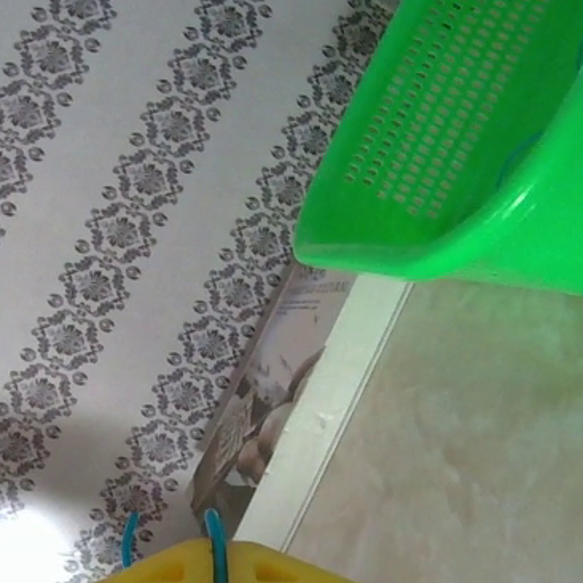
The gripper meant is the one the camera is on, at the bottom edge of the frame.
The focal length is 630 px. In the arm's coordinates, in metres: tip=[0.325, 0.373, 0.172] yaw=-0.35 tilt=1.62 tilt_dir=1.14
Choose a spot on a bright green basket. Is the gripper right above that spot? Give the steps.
Bright green basket: pixel (559, 42)
Spot straight below the gripper: right of the image
Offset right in the image: about 0.198 m (as if seen from straight overhead; perspective puts the point's pixel left of the landing spot)
Offset up in the image: about 0.355 m
Image right, in the arm's axes = (cos(yaw), sin(yaw)) = (cos(-0.35), sin(-0.35)) = (0.939, -0.343)
Image up, in the arm's axes = (-sin(yaw), cos(yaw)) = (0.343, 0.939)
Move = offset right * image right + offset up * image up = 0.198 * (0.939, -0.343) + 0.355 * (0.343, 0.939) = (0.308, 0.265) m
Target = tip + move = (0.325, 0.373) + (0.308, 0.265) = (0.633, 0.638) m
Distance to move = sqrt(0.308^2 + 0.265^2) = 0.406 m
Lined up (within 0.02 m)? 0.406 >= 0.02, so no
